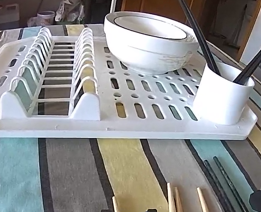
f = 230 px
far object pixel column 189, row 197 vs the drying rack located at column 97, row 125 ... drying rack located at column 97, row 125
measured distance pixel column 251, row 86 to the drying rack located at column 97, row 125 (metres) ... 0.186
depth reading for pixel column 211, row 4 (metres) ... 2.999
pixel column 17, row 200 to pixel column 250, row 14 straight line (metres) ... 4.153
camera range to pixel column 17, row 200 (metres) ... 0.153
